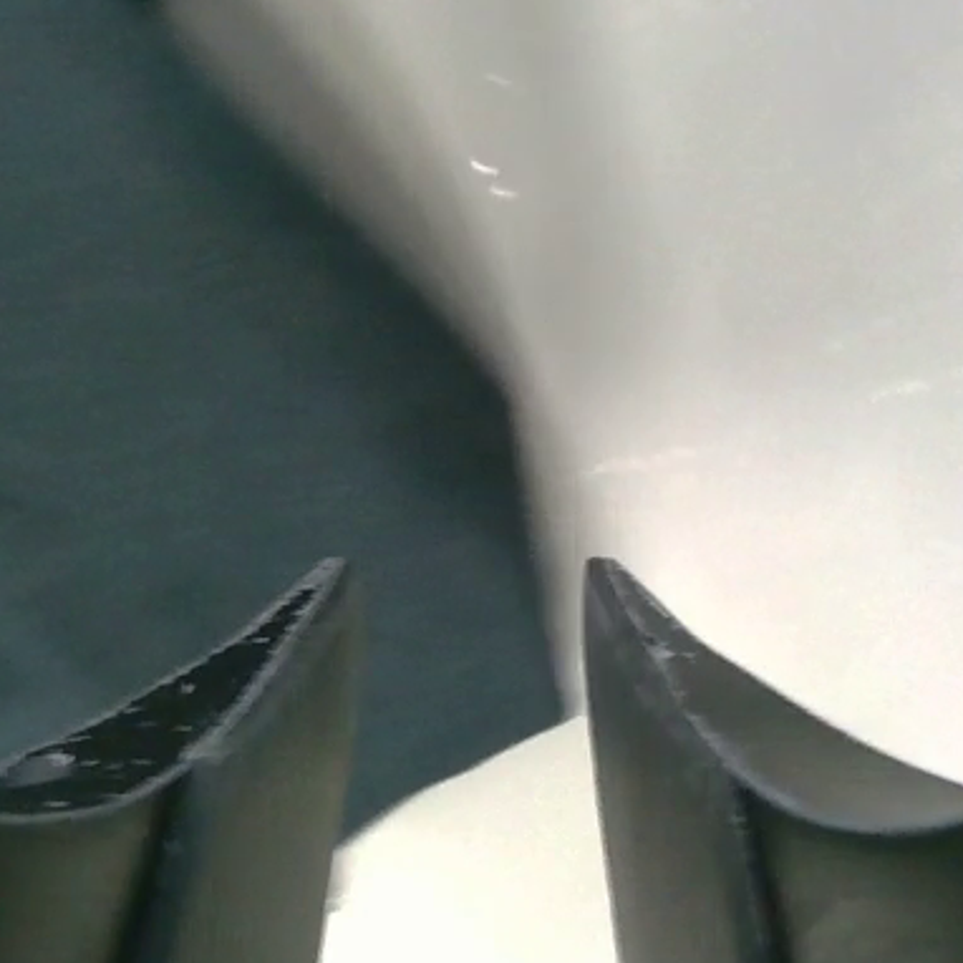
left/right distance from the fingertips to the black cloth at (49,376)
I need it in mm. No need to be exact. Count right as positive.
-85
What forward distance along the gripper's axis separates the fingertips from the black cloth at (49,376) in mm? No need to be exact.
57
